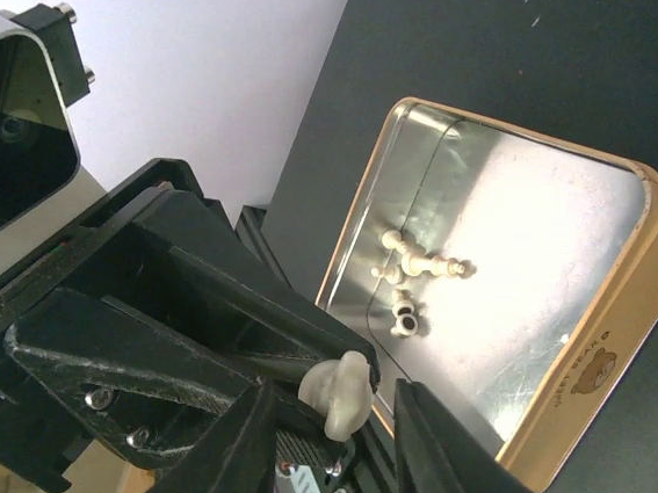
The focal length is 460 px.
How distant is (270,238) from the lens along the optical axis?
58.1 cm

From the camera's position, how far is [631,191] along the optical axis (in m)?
0.22

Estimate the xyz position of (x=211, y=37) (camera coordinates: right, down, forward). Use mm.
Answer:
(-141, -251, 542)

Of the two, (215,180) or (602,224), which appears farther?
(215,180)

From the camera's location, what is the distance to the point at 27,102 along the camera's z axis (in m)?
0.10

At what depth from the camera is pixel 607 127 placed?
23.9 cm

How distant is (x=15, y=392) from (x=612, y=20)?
312 mm

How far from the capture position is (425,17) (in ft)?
1.25

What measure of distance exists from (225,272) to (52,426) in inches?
2.75

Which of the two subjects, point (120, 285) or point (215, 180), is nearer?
point (120, 285)

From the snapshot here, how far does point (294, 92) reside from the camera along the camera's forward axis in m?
0.61

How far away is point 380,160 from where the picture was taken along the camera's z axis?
12.58 inches

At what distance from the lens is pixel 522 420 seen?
196mm

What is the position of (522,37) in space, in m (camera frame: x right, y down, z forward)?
(0.126, -0.136, 0.295)

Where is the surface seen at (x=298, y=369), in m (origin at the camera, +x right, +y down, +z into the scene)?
(-0.008, 0.034, 0.124)

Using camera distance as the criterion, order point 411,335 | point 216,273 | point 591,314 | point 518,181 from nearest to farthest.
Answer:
point 216,273 → point 591,314 → point 518,181 → point 411,335

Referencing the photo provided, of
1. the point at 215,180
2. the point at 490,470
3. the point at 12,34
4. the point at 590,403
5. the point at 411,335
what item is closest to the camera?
the point at 490,470

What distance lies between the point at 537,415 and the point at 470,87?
8.98 inches

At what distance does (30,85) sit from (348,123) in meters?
0.38

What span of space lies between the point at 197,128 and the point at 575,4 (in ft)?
1.49

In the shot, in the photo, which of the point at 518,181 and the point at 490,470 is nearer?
the point at 490,470

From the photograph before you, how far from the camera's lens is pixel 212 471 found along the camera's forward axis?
0.191 feet

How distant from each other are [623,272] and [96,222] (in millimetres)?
191
